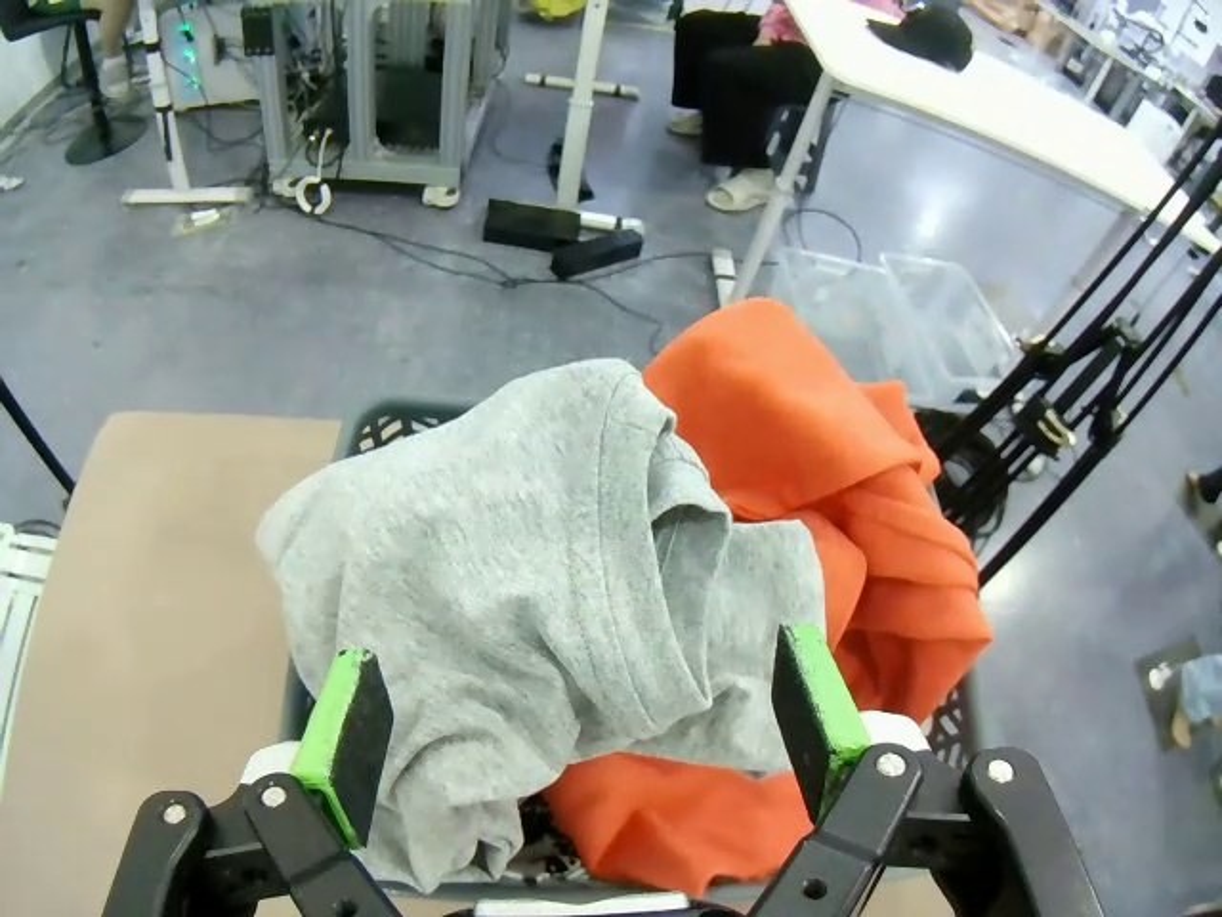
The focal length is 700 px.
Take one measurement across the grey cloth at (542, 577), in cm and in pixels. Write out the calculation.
Actual size ≈ 11.9 cm
Edges: (477, 407), (608, 751)
Size in pixels = sqrt((608 - 477)^2 + (751 - 407)^2) = 368 px
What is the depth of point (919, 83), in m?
1.105
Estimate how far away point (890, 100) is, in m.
1.051
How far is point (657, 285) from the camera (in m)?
1.931
